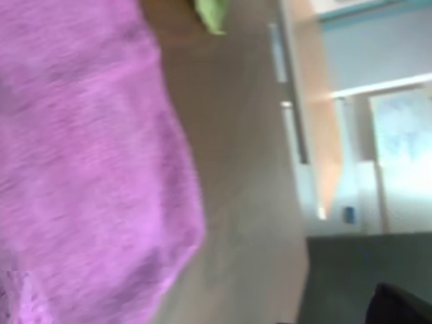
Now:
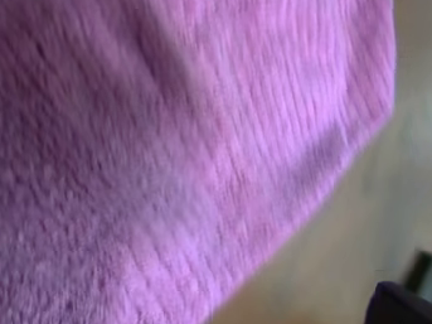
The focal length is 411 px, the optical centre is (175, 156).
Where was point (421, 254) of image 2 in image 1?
out of view
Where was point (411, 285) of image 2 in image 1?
out of view
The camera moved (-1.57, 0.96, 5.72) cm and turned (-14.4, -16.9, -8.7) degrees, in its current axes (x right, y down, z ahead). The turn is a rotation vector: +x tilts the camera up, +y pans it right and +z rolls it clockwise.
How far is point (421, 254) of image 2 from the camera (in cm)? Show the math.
In image 1: out of view, so can't triangulate
Depth ≈ 50.4 cm
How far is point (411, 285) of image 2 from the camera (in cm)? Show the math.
In image 1: out of view, so can't triangulate
Depth ≈ 46.2 cm
